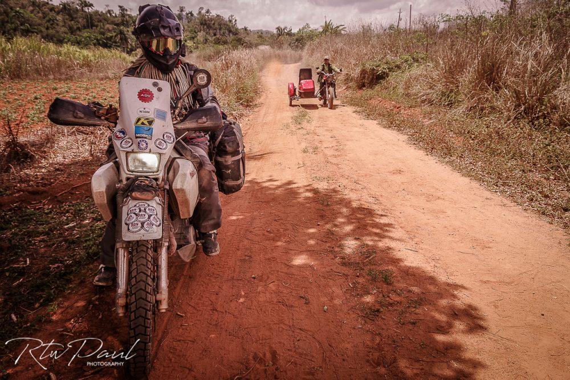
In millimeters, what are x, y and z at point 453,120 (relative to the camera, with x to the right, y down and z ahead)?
(4117, -1693, 7234)

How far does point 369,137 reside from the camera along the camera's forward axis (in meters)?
7.29

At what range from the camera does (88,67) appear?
37.2 ft

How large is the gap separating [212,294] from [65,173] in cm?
386

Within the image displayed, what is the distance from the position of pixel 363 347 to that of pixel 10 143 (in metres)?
5.95

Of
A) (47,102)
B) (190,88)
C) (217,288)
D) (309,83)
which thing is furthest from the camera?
(309,83)

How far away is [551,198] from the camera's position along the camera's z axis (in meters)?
4.14

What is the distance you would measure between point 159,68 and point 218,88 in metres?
8.89

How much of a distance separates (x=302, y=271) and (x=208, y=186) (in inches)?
46.3

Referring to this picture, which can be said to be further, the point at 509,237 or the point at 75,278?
the point at 509,237

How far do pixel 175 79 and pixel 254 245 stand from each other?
5.84ft

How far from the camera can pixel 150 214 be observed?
1753 mm

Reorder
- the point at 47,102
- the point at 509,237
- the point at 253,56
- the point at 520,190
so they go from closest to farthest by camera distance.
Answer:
the point at 509,237 → the point at 520,190 → the point at 47,102 → the point at 253,56

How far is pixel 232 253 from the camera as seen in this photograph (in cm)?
306

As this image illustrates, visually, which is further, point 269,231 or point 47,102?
point 47,102

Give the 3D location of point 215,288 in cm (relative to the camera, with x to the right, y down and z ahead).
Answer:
(-61, 86, 258)

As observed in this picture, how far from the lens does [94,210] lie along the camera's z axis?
3.78 m

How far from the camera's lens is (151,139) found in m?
1.89

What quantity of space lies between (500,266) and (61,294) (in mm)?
4005

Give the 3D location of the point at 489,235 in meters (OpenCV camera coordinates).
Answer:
(2.36, 0.52, 3.42)

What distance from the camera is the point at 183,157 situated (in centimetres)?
218

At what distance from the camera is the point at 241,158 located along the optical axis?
116 inches

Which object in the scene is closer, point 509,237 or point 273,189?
point 509,237
